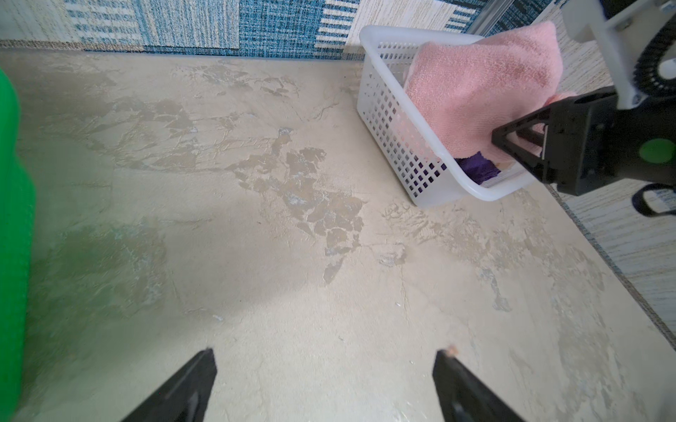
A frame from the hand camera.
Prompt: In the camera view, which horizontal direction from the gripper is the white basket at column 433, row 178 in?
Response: Right.

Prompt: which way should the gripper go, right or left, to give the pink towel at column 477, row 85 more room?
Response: Left.

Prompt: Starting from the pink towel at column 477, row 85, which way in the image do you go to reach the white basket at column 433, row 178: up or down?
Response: Down.

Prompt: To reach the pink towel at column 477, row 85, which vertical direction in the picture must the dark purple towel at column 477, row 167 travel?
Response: Up.

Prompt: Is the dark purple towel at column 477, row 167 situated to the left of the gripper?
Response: No.

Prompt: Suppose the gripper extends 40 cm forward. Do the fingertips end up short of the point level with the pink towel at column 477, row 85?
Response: No.

